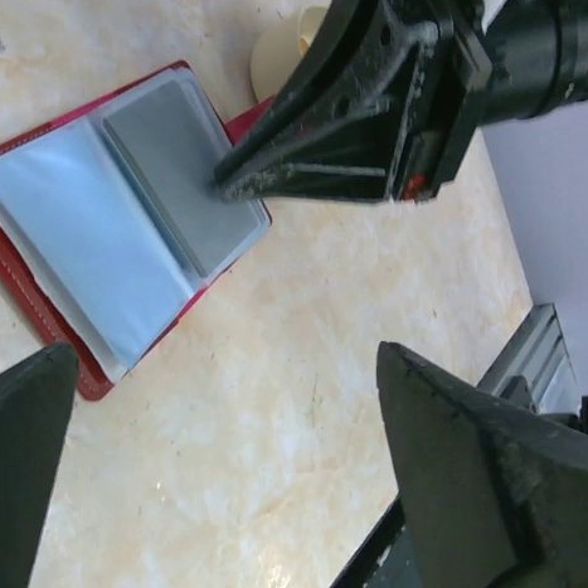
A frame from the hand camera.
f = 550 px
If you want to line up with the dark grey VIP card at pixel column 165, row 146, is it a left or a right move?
Left

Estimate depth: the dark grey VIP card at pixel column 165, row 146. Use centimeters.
Around 25.7 centimetres

